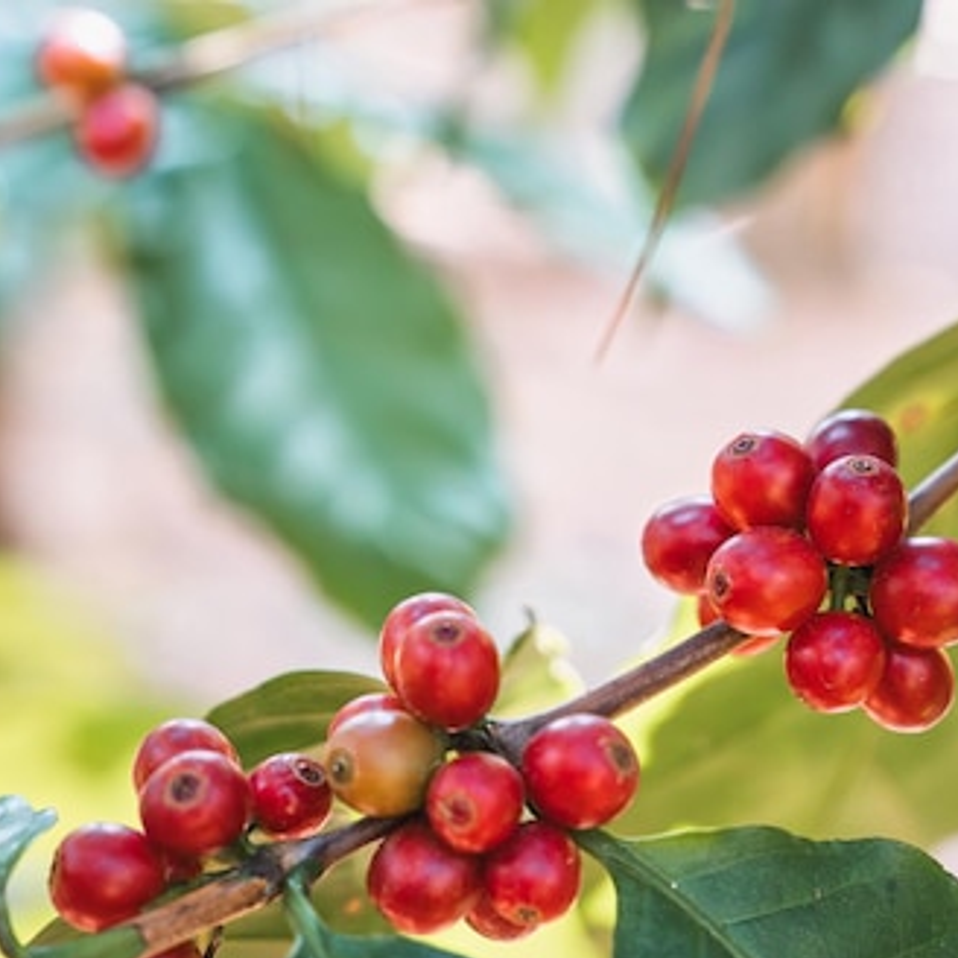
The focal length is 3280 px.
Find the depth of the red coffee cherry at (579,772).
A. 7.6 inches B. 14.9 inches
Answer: B.
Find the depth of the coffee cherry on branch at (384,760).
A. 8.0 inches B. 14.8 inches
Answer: B.
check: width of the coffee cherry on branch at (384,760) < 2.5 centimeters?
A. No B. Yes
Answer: B.
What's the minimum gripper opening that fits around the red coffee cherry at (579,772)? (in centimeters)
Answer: 1.3 centimeters
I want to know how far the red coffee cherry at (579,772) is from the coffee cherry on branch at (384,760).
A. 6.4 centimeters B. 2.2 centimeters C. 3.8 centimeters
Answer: B.
